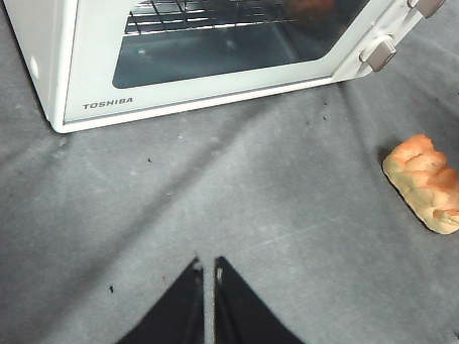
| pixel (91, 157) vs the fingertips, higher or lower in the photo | higher |
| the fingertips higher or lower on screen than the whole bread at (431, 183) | lower |
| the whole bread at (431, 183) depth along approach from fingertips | 31 centimeters |
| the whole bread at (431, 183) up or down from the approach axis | down |
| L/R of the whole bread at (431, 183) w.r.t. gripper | right |
